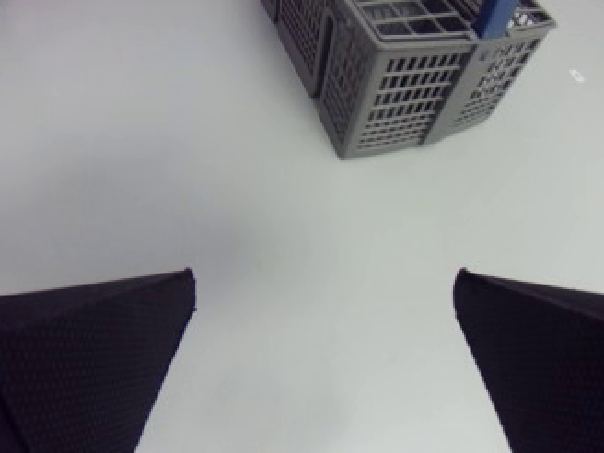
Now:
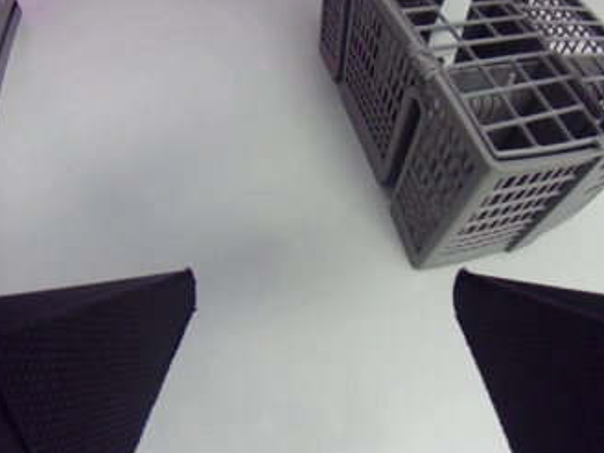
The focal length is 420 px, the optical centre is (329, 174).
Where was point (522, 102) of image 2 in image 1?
[395, 13]
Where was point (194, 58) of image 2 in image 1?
[152, 6]
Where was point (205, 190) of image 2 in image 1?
[157, 103]
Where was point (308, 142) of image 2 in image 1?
[242, 66]
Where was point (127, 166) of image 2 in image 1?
[95, 89]
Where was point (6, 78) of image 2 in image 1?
out of view
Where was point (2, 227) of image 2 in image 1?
out of view
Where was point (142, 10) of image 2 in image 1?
out of view
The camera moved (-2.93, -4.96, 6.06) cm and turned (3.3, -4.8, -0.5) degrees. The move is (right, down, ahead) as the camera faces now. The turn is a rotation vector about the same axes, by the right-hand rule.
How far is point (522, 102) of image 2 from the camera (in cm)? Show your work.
Same point in image 1: (395, 13)
Lens distortion: too large to triangulate
Depth ~ 18.1 cm
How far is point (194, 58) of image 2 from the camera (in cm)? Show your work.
Same point in image 1: (152, 6)
Lens distortion: too large to triangulate
Depth ~ 33.7 cm
